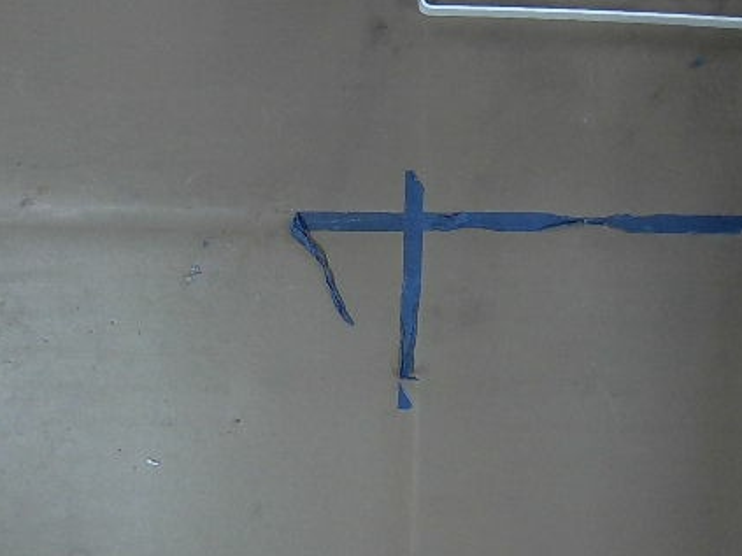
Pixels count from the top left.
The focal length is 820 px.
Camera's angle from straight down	4°
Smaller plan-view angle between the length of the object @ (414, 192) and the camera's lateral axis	88°
